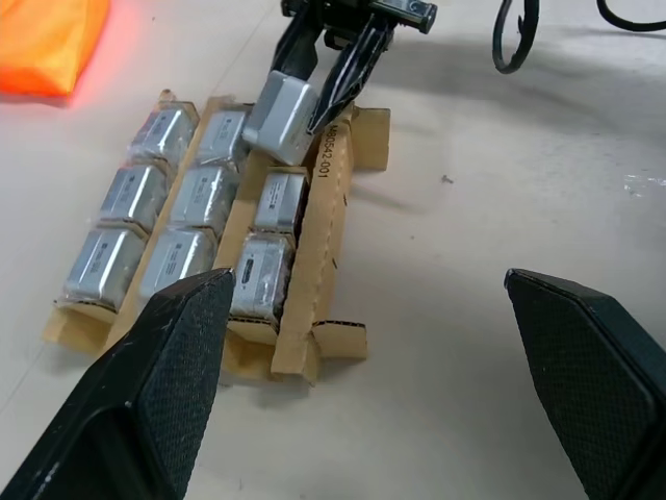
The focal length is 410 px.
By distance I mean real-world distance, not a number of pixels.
distance from the spot at column 540, row 68 to the spot at column 93, row 291	33.5 cm
the spot at column 212, row 133 camera range	24.2 cm
more distant of the spot at column 643, row 70 / the spot at column 196, row 344	the spot at column 643, row 70
the spot at column 643, row 70 → the spot at column 271, row 355 length	33.0 cm
the spot at column 271, row 355 distance to camera	20.5 cm
